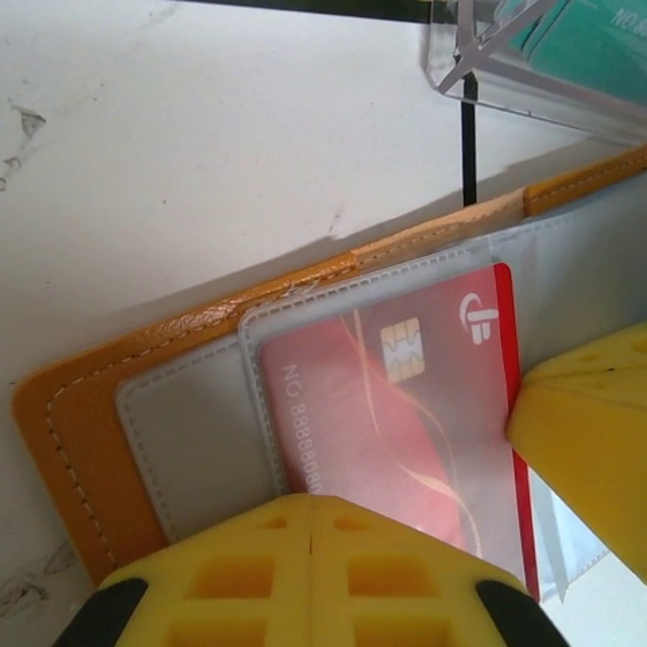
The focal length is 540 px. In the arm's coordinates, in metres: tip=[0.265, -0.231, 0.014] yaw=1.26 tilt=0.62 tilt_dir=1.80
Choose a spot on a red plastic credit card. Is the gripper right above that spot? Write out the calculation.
Red plastic credit card: pixel (394, 406)
Spot straight below the gripper: (292, 505)
Offset right in the picture ~ 0.017 m
Offset up in the picture ~ 0.019 m
Picture right, in the arm's axes = (cos(yaw), sin(yaw)) = (cos(1.26), sin(1.26)) = (0.306, 0.952)
Picture up, in the arm's axes = (-sin(yaw), cos(yaw)) = (-0.952, 0.306)
Move = offset right * picture right + offset up * picture up = 0.017 * (0.306, 0.952) + 0.019 * (-0.952, 0.306) = (-0.013, 0.022) m
Target = tip + move = (0.265, -0.231) + (-0.013, 0.022) = (0.252, -0.209) m
Length of the move = sqrt((-0.013)**2 + 0.022**2) = 0.026 m
Lined up (within 0.02 m)? 0.026 >= 0.02, so no
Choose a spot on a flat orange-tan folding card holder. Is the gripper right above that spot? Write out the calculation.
Flat orange-tan folding card holder: pixel (78, 422)
Spot straight below the gripper: (292, 505)
Offset right in the picture ~ -0.036 m
Offset up in the picture ~ 0.023 m
Picture right, in the arm's axes = (cos(yaw), sin(yaw)) = (cos(1.26), sin(1.26)) = (0.306, 0.952)
Picture up, in the arm's axes = (-sin(yaw), cos(yaw)) = (-0.952, 0.306)
Move = offset right * picture right + offset up * picture up = -0.036 * (0.306, 0.952) + 0.023 * (-0.952, 0.306) = (-0.033, -0.027) m
Target = tip + move = (0.265, -0.231) + (-0.033, -0.027) = (0.232, -0.258) m
Length of the move = sqrt((-0.033)**2 + (-0.027)**2) = 0.043 m
Lined up (within 0.02 m)? 0.043 >= 0.02, so no
